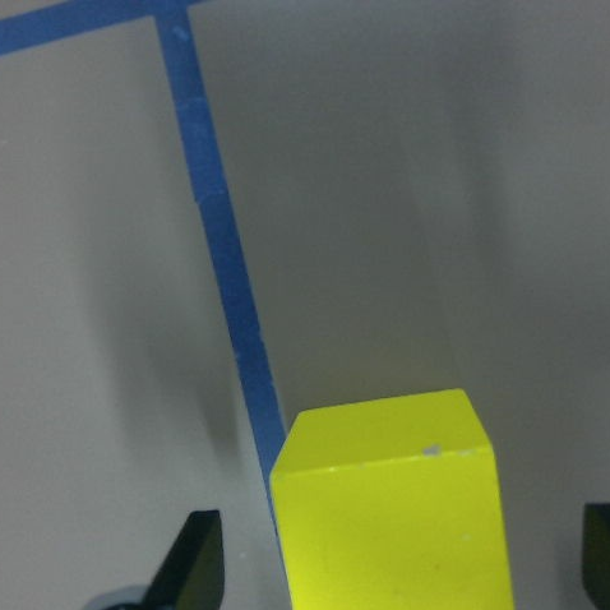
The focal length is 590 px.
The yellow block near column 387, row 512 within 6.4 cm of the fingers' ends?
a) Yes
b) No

a) Yes

